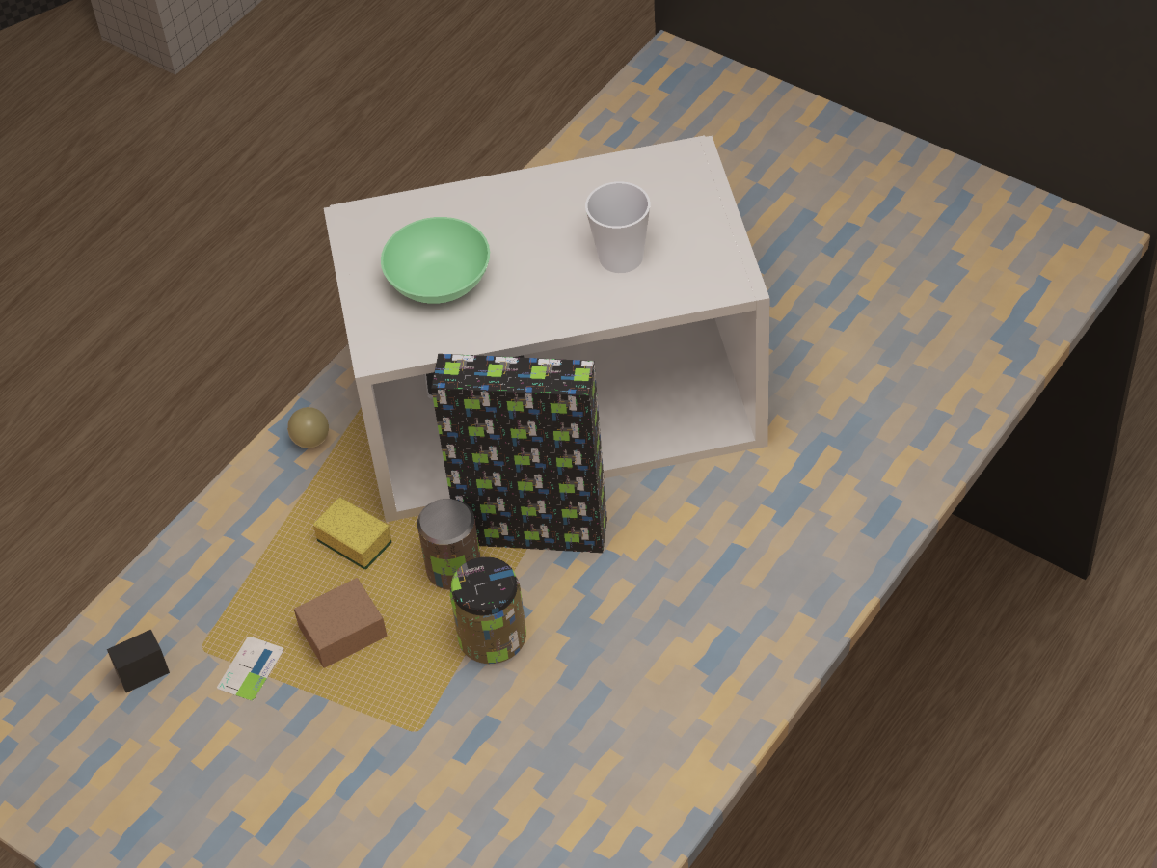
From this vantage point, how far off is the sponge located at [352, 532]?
2.90 m

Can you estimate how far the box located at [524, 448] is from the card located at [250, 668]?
0.46 m

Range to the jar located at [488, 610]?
2.71 m

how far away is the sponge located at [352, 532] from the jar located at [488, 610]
0.28 m

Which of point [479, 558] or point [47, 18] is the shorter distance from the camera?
point [479, 558]

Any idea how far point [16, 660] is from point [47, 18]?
1.76 m

